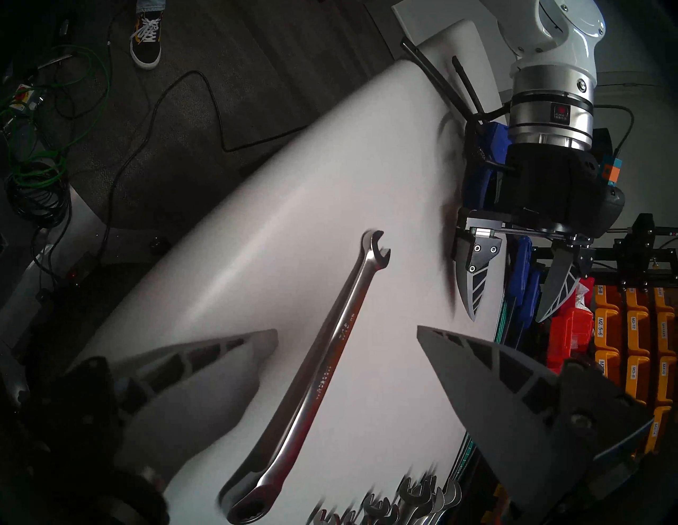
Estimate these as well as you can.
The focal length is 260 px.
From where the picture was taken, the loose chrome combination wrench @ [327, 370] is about 12.2 cm away.
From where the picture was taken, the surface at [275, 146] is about 107.8 cm away.
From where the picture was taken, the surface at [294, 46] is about 112.3 cm away.
